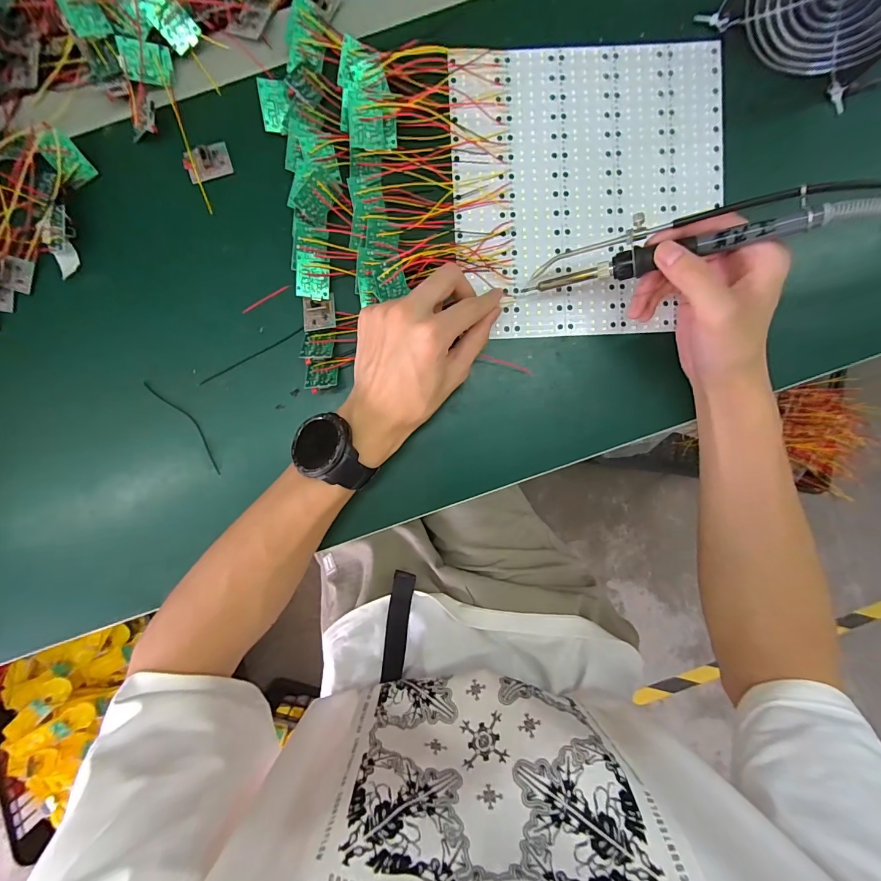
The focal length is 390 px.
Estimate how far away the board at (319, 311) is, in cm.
32.3
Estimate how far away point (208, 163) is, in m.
0.319
